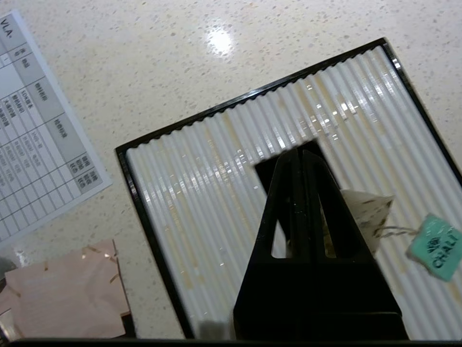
Along the viewing direction, how far away is the teal tag seen at x=440, y=244?
a. 7.6 cm
b. 20.6 cm
c. 12.5 cm
d. 34.0 cm
c.
Could you tell me the width of the teal tag seen at x=440, y=244?
a. 3.5 cm
b. 6.5 cm
c. 1.9 cm
c.
